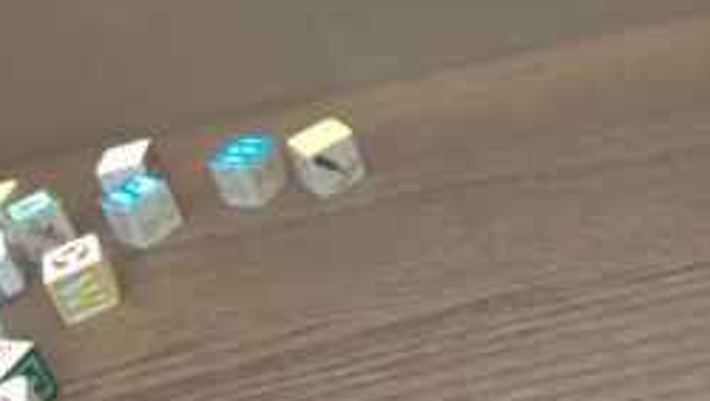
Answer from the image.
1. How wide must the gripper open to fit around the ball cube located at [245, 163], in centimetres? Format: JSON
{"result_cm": 3.9}
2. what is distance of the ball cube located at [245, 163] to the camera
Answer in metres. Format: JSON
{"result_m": 0.527}
